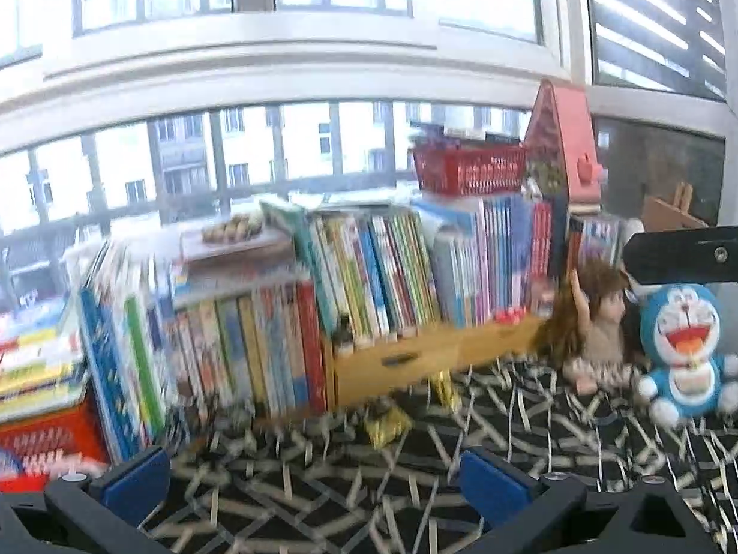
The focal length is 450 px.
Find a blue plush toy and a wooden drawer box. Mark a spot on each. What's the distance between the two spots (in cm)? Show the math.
Blue plush toy: at (686, 383), depth ≈ 57.1 cm
Wooden drawer box: at (375, 370), depth ≈ 73.7 cm
Difference across the image ≈ 53.4 cm
Depth difference = 73.7 − 57.1 = 16.6 cm
Total distance = √(difference across the image² + depth difference²) = √(53.4² + 16.6²) = 55.9 cm
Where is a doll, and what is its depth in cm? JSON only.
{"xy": [582, 338], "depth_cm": 74.1}
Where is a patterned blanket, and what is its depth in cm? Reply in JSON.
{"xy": [302, 497], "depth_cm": 57.5}
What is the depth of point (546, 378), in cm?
76.2
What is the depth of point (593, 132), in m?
0.73
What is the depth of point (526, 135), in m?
0.79
